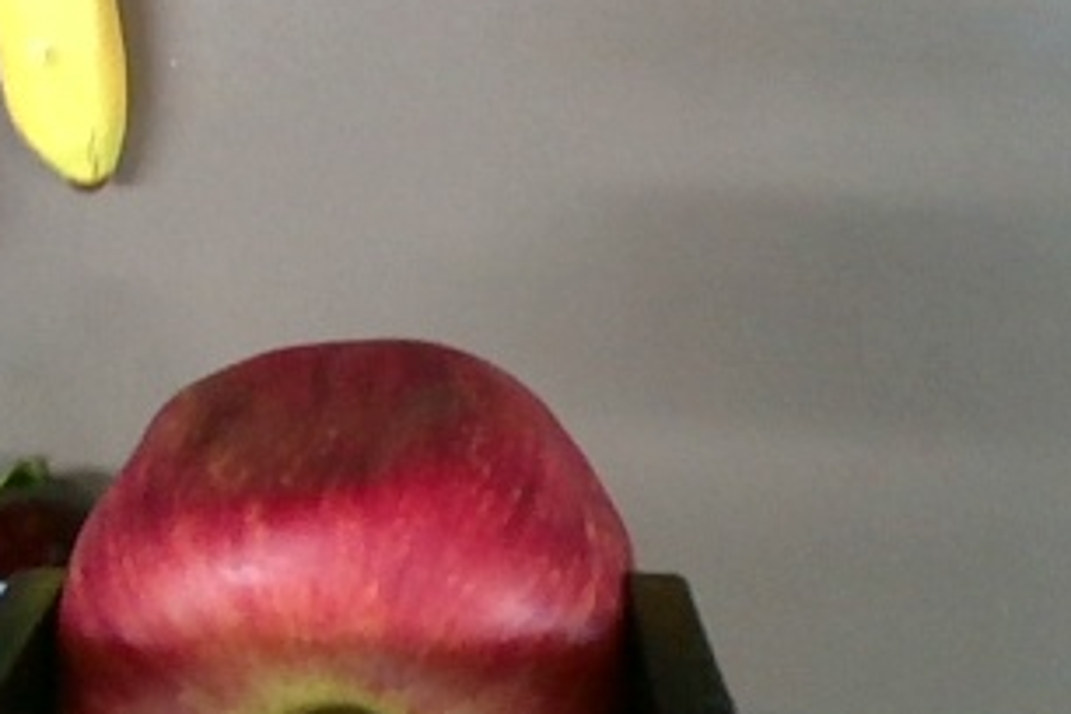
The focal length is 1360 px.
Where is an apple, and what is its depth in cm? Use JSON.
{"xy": [355, 561], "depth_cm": 13.3}
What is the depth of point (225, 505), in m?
0.137
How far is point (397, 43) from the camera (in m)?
0.402
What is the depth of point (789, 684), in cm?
43.2
